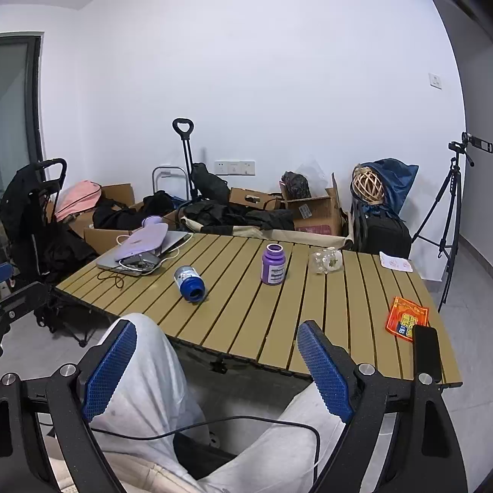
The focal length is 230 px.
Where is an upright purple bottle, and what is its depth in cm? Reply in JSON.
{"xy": [273, 264], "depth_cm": 57.2}
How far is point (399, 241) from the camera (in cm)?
77.4
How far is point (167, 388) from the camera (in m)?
0.358
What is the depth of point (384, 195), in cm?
88.2
